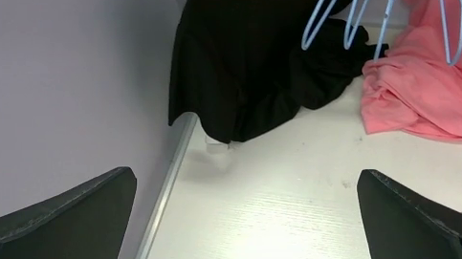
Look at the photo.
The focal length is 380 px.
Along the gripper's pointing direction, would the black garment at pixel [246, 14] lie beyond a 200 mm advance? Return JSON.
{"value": true}

